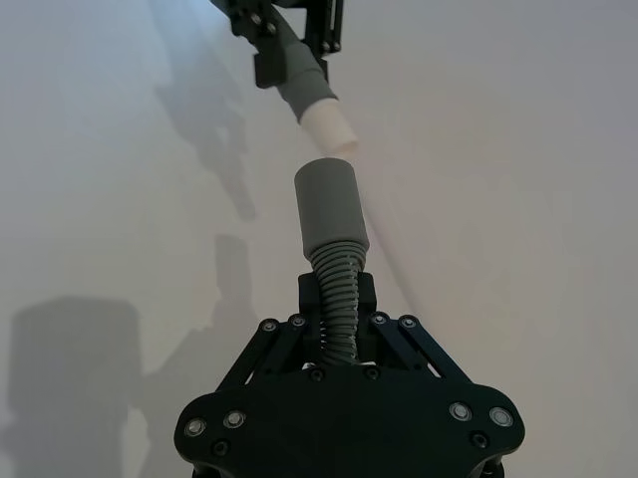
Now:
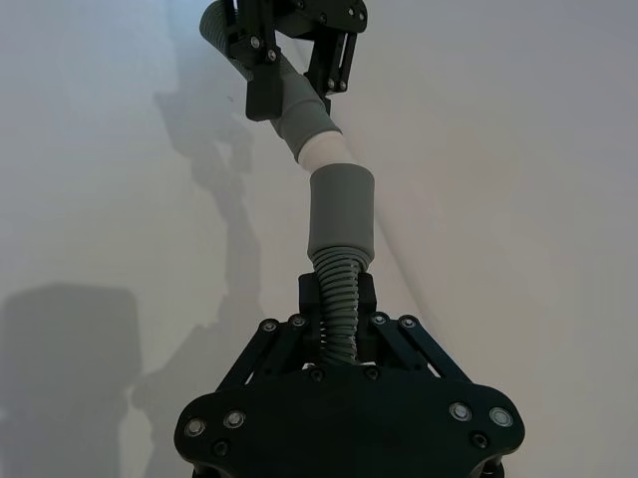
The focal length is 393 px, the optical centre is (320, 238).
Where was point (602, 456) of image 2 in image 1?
[573, 425]
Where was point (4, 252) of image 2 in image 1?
[11, 231]
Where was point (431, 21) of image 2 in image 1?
[413, 18]
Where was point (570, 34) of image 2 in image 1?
[543, 28]
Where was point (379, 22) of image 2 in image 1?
[364, 20]
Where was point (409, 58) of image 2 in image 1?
[392, 54]
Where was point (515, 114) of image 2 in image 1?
[493, 105]
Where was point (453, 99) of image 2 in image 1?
[434, 92]
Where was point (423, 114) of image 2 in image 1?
[406, 107]
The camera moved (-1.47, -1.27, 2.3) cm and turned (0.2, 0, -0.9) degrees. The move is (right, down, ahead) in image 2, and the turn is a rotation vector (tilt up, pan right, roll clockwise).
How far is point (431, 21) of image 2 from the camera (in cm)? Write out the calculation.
In image 1: (413, 18)
Lens distortion: small
With the camera's turn undone = (413, 18) rotated by (-0.2, 0, 0.9) degrees = (416, 21)
Disparity in x = 416 - 431 = -15 px
Pixels from centre = 416 - 320 = 96 px
Depth = (focal length * move right - pixels from centre * move ahead) / disparity = (393 * (-1.47) - 96 * 2.3) / (-15) = (-577.71 - 220.8) / (-15) = -798.51 / (-15) = 53.2 cm
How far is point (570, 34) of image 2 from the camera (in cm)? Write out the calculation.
In image 1: (543, 28)
Lens distortion: small
With the camera's turn undone = (543, 28) rotated by (-0.2, 0, 0.9) degrees = (546, 33)
Disparity in x = 546 - 570 = -24 px
Pixels from centre = 546 - 320 = 226 px
Depth = (focal length * move right - pixels from centre * move ahead) / disparity = (393 * (-1.47) - 226 * 2.3) / (-24) = (-577.71 - 519.8) / (-24) = -1097.51 / (-24) = 45.7 cm
